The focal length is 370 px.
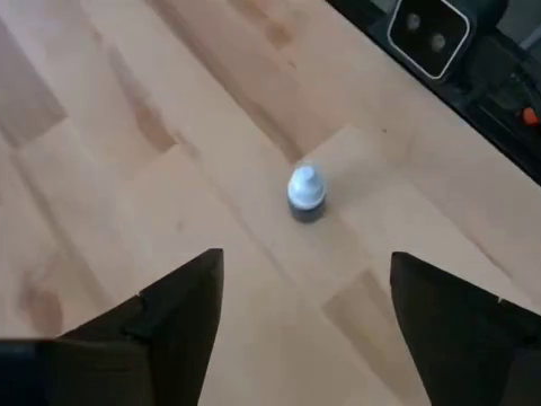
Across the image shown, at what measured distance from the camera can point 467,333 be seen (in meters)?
0.070

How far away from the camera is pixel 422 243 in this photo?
7.39 inches

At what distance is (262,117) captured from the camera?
0.222 metres

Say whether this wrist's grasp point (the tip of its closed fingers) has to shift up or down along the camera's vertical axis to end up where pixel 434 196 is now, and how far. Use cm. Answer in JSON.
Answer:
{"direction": "up", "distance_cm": 2.3}

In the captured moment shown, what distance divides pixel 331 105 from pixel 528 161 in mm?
113

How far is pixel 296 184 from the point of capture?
6.44 inches

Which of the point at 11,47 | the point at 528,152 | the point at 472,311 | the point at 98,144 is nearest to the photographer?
the point at 472,311

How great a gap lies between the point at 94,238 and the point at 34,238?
1.43 inches

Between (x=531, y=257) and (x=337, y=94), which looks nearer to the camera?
(x=531, y=257)

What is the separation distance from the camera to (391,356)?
0.564ft

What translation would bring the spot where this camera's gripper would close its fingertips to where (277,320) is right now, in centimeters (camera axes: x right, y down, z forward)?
(-1.0, 3.9, 7.4)

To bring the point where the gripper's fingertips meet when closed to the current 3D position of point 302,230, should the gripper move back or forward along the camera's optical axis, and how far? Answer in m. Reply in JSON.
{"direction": "forward", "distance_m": 0.088}

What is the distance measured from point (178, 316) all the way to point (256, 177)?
146 mm

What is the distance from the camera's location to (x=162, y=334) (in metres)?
0.062

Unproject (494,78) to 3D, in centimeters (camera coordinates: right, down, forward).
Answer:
(11.9, -6.6, 18.9)

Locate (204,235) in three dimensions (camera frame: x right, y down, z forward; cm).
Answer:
(-3.6, 1.8, 20.2)

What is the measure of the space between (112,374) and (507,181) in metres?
0.212

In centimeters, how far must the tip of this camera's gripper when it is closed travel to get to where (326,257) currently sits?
8.3

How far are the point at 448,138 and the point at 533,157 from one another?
46 mm

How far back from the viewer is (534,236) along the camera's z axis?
0.182 m

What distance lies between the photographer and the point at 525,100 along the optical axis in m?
0.187

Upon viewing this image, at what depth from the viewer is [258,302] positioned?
0.187 meters

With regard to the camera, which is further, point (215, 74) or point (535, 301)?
point (215, 74)

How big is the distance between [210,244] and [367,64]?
0.146 metres

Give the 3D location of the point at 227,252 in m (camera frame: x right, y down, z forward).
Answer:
(-0.023, 0.026, 0.197)

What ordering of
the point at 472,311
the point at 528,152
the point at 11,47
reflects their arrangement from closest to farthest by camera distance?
1. the point at 472,311
2. the point at 528,152
3. the point at 11,47

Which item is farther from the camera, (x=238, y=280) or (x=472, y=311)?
(x=238, y=280)
